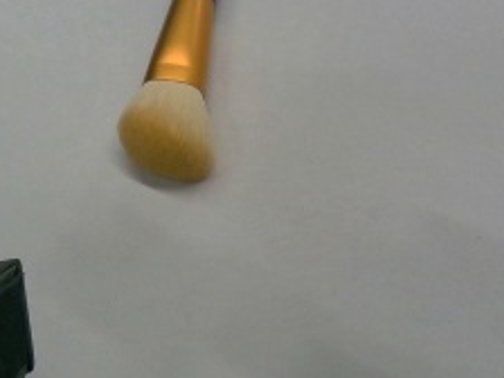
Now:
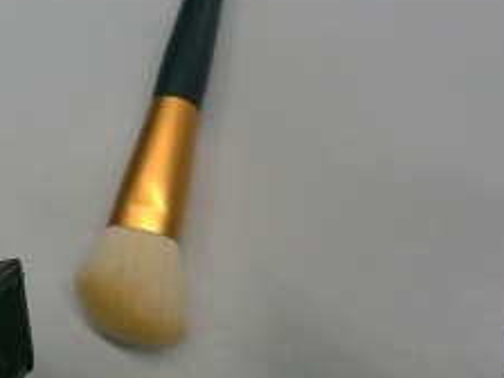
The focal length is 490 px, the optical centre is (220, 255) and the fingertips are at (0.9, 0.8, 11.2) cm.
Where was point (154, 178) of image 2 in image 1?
[181, 44]
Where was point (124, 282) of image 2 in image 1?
[159, 111]
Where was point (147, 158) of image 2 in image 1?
[174, 31]
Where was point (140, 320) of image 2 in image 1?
[173, 139]
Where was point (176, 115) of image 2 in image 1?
[196, 1]
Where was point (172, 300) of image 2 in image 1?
[199, 127]
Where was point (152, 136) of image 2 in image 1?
[177, 16]
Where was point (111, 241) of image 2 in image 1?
[146, 88]
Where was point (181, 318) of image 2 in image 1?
[208, 144]
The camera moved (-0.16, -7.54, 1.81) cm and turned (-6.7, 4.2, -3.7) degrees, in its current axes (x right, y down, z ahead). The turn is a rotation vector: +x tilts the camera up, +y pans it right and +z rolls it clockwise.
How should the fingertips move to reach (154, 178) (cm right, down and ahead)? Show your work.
Match in image 1: (181, 44)
Lens distortion: small
Without the rotation = (181, 44) rotated by (6.7, -4.2, 3.7) degrees = (158, -33)
Parallax in y = -33 - 178 = -211 px
Pixels from centre = -33 - 255 = -288 px
Depth = (focal length * move down - pixels from centre * move ahead) / parallax = (490 * (-7.54) - (-288) * 1.81) / (-211) = (-3694.6 - (-521.28)) / (-211) = -3173.32 / (-211) = 15.0 cm
Right of the camera = (x - centre x) * depth / focal length = (154 - 220) * 15.0 / 490 = -2.0 cm
Down from the camera = (y - centre y) * depth / focal length = (178 - 255) * 15.0 / 490 = -2.4 cm
From the fingertips = (right, down, depth) - fingertips = (-2.0, -2.4, 15.0) - (0.9, 0.8, 11.2) = (-2.9, -3.2, 3.8) cm
Between the fingers? no
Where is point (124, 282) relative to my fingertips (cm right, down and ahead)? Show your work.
Match in image 1: (159, 111)
Lens distortion: small
Without the rotation = (159, 111) rotated by (6.7, -4.2, 3.7) degrees = (131, 39)
Parallax in y = 39 - 282 = -243 px
Pixels from centre = 39 - 255 = -216 px
Depth = (focal length * move down - pixels from centre * move ahead) / parallax = (490 * (-7.54) - (-216) * 1.81) / (-243) = (-3694.6 - (-390.96)) / (-243) = -3303.64 / (-243) = 13.6 cm
Right of the camera = (x - centre x) * depth / focal length = (124 - 220) * 13.6 / 490 = -2.7 cm
Down from the camera = (y - centre y) * depth / focal length = (282 - 255) * 13.6 / 490 = 0.7 cm
From the fingertips = (right, down, depth) - fingertips = (-2.7, 0.7, 13.6) - (0.9, 0.8, 11.2) = (-3.6, -0.1, 2.4) cm
Between the fingers? no
